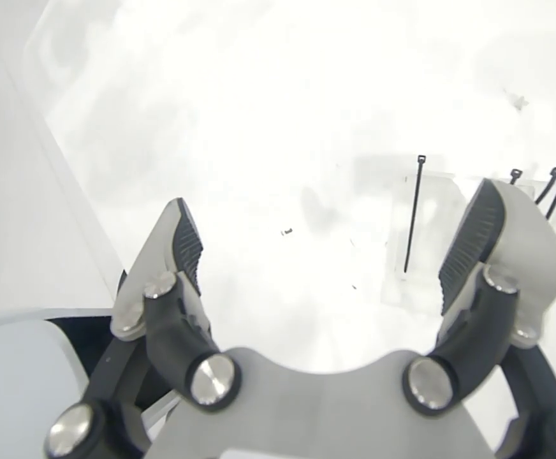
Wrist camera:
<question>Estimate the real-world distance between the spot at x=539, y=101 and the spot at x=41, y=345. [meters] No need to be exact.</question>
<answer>0.55 m</answer>
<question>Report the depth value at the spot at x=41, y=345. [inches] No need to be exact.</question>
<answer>16 in</answer>
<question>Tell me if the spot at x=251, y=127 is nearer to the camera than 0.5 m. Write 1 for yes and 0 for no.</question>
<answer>1</answer>
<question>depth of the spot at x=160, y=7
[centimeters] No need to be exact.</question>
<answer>30 cm</answer>
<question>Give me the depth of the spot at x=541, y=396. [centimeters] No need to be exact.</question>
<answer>7 cm</answer>
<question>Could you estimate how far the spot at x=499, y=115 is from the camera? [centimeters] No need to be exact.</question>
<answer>17 cm</answer>
